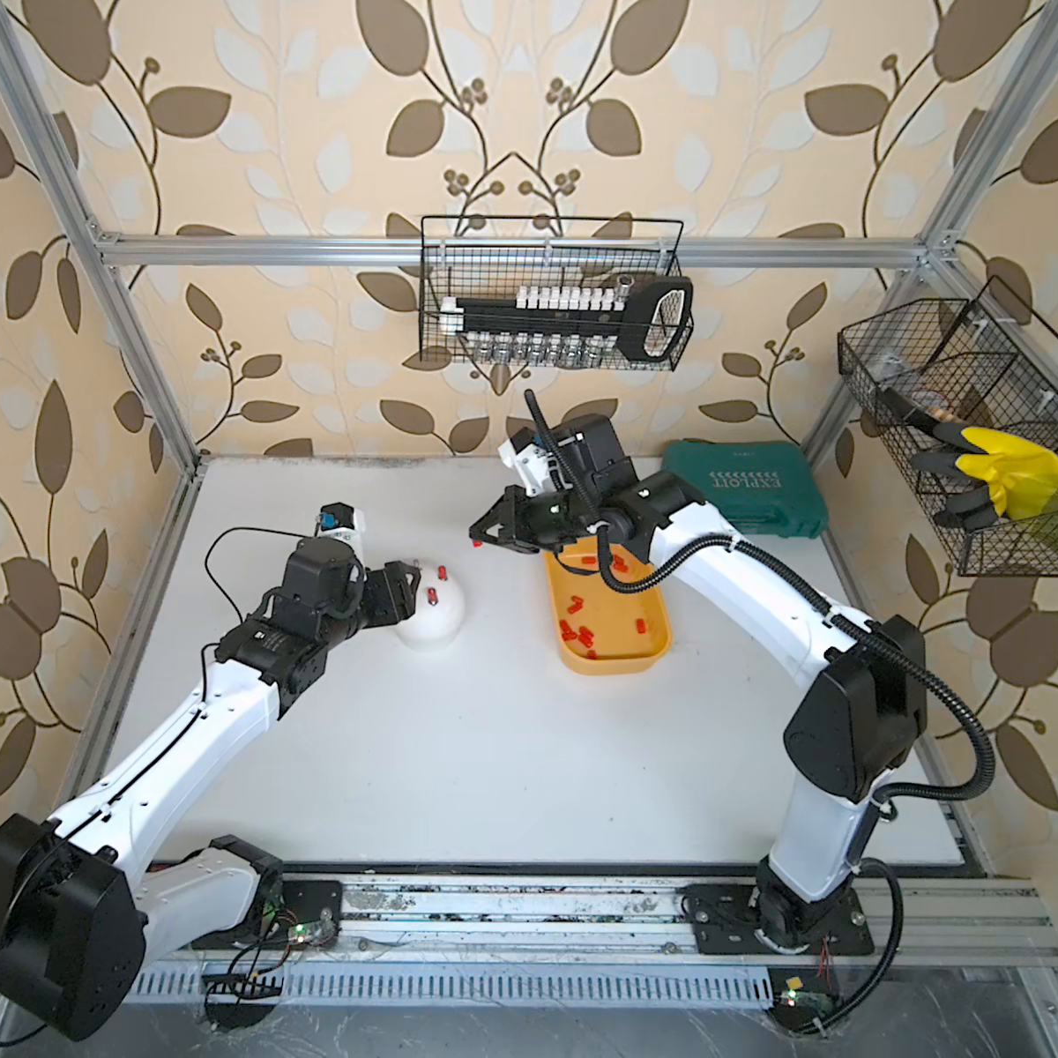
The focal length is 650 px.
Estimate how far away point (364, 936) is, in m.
0.74
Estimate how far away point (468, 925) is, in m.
0.76
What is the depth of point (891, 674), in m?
0.51
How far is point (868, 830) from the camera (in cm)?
55.5
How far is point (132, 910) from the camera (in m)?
0.42
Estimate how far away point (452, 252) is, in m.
0.93
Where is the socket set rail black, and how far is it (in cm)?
(648, 319), 85.5 cm
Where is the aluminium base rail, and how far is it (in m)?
(393, 942), 0.736 m
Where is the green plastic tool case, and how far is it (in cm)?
(762, 487), 111.9 cm
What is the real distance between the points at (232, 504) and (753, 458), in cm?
95.5
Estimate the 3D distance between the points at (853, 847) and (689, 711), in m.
0.32
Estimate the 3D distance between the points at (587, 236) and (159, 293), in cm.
66.0
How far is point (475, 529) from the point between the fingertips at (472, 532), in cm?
1.4
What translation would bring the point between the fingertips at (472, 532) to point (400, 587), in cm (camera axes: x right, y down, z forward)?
-8.3, 6.1, -8.3
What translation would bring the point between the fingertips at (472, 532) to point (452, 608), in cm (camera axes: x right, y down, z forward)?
-2.5, 10.9, 10.3
